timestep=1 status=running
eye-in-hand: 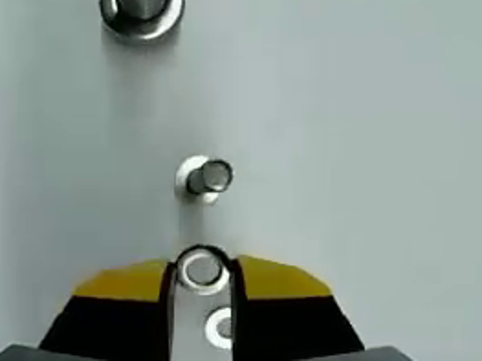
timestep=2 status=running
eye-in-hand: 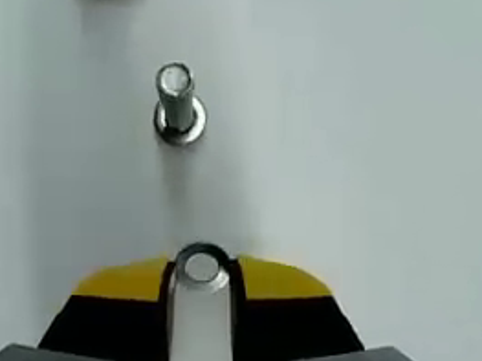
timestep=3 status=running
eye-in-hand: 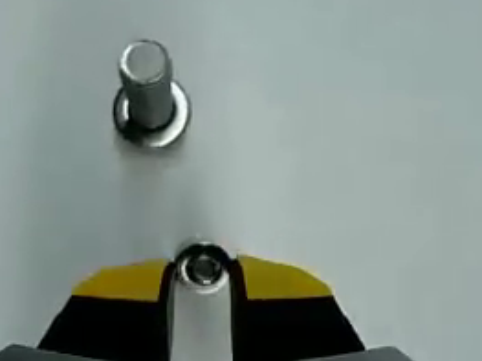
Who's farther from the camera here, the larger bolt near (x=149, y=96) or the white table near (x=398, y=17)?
the white table
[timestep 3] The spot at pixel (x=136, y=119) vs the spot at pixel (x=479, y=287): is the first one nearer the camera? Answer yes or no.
yes
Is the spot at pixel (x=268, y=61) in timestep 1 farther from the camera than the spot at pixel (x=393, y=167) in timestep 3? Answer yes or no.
no
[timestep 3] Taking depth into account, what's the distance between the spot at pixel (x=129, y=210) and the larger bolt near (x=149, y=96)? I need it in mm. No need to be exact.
70mm
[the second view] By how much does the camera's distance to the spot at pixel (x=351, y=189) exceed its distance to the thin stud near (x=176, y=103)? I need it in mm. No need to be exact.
64mm
